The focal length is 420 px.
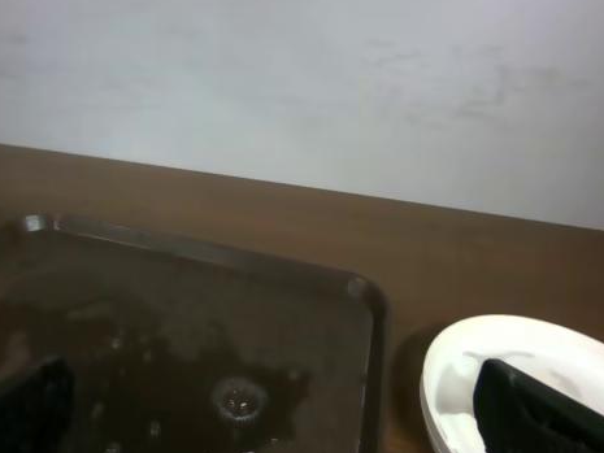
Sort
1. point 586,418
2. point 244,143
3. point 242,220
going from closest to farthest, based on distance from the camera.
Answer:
point 586,418 → point 242,220 → point 244,143

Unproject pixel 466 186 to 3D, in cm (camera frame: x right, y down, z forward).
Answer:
(22.5, -5.6, 59.6)

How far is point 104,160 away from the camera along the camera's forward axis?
0.667 metres

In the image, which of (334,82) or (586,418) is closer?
(586,418)

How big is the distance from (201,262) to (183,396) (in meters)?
0.167

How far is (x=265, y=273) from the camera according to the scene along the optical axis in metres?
0.427

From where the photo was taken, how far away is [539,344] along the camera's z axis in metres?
0.347

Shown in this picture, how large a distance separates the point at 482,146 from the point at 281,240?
295 mm

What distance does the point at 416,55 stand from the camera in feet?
1.733

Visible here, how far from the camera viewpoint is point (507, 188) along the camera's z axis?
0.588 metres

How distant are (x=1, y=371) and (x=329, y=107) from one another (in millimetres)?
470

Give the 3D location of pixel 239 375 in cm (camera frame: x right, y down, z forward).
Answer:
(-4.7, 11.1, 31.2)

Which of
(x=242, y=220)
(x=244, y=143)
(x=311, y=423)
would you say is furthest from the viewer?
(x=244, y=143)

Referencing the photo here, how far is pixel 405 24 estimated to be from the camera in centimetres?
51.4

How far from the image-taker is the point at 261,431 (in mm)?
274

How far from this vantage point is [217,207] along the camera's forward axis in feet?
1.827

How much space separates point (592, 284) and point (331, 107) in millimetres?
369

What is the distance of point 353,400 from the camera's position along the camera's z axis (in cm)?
30.5

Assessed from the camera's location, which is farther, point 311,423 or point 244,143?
point 244,143

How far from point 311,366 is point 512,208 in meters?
0.414

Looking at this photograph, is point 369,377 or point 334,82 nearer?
point 369,377

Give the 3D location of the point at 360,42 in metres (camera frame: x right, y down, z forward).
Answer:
(0.072, -0.231, 0.532)

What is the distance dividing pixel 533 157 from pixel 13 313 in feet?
1.998
